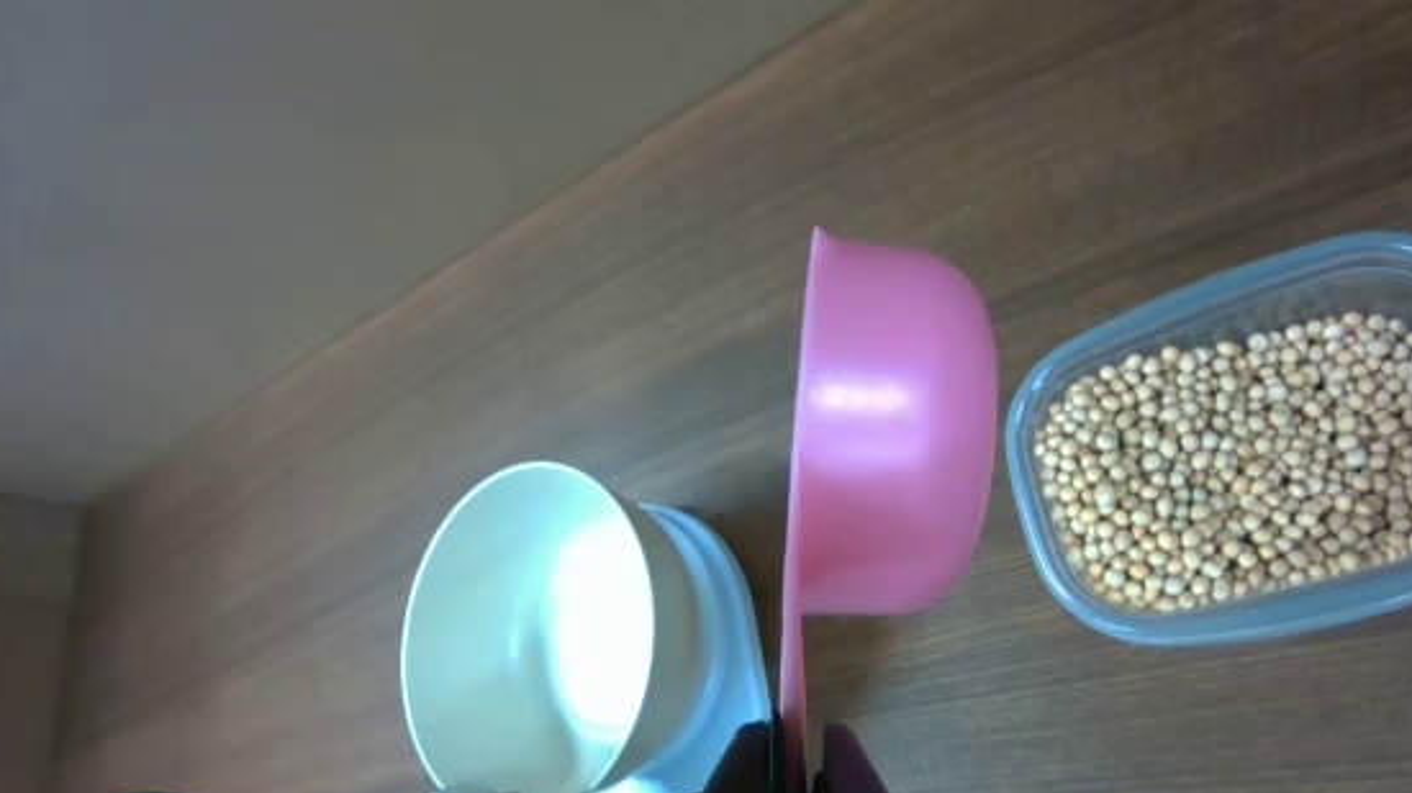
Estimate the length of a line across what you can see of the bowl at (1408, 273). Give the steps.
Physical size ≈ 12.2 cm
Opposite edges: (1231, 269), (1348, 620)
Size in pixels = sqrt((1348 - 1231)^2 + (620 - 269)^2) = 370 px
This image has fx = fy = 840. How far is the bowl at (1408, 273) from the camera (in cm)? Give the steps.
Distance from the camera = focal length * physical size / size in pixels = 840 * 12.2 / 370 = 27.7 cm
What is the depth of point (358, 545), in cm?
64.3
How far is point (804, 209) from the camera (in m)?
0.484
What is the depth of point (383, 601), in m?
0.611
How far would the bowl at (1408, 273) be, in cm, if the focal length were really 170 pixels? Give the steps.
Distance from the camera = focal length * physical size / size in pixels = 170 * 12.2 / 370 = 5.6 cm
